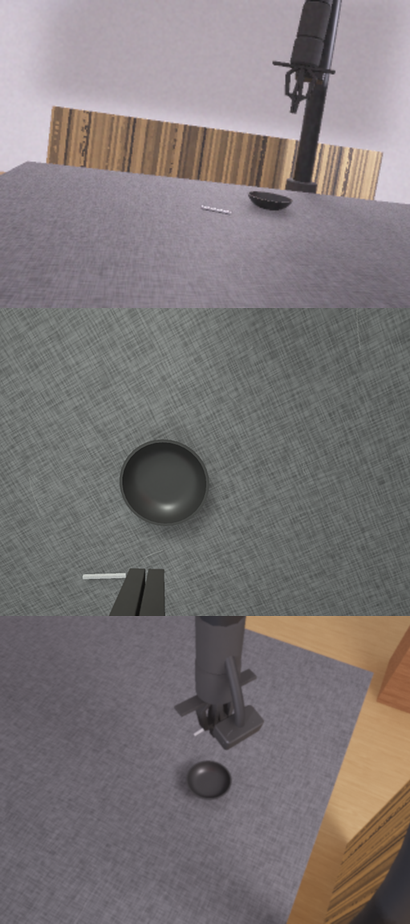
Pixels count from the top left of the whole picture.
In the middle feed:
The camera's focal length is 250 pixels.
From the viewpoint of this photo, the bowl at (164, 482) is 28.0 cm away.
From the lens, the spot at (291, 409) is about 27.3 cm away.
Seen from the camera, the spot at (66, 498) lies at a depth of 28.4 cm.
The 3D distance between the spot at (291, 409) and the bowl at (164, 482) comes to 15.5 cm.
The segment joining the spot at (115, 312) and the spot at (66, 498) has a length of 20.9 cm.
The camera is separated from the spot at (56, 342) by 24.8 cm.
